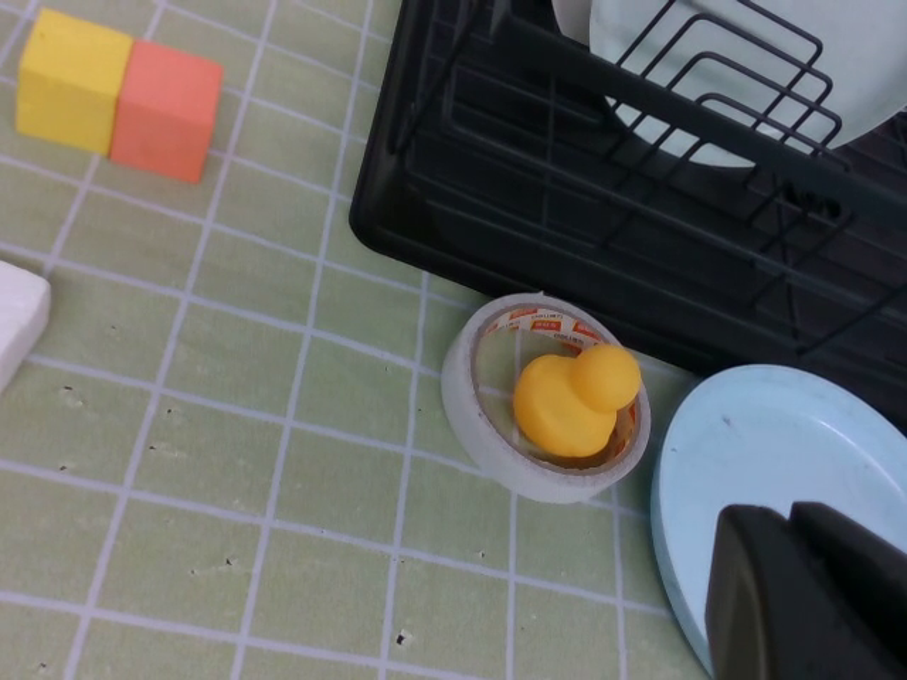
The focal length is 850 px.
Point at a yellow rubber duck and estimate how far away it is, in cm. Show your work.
Location: (569, 400)
Opposite edges: (540, 446), (604, 344)
Apparent size = sqrt((604 - 540)^2 + (446 - 344)^2) = 120 px
True size: about 5.0 cm
Distance = focal length * true size / apparent size = 850 * 5.0 / 120 = 35.4 cm
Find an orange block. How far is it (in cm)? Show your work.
Location: (172, 85)
Opposite edges: (151, 170), (182, 51)
Apparent size = sqrt((182 - 151)^2 + (170 - 51)^2) = 123 px
True size: about 5.0 cm
Distance = focal length * true size / apparent size = 850 * 5.0 / 123 = 34.6 cm
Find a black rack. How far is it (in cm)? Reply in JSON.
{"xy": [505, 177], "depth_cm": 41.1}
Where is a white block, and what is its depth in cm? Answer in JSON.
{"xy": [23, 291], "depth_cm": 28.3}
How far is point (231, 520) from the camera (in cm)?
29.7
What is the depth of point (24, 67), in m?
0.318
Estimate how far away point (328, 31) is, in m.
0.456
